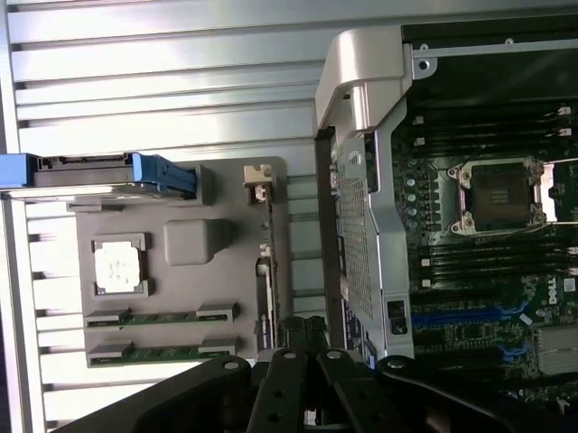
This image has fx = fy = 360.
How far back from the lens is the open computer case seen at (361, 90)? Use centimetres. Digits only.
20.9
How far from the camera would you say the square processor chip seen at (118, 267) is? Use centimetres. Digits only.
34.9
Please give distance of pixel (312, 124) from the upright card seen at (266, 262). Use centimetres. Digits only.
15.7
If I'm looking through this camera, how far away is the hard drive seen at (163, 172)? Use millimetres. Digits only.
240
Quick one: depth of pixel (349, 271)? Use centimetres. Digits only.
30.1
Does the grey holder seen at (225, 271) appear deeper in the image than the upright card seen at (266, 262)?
yes
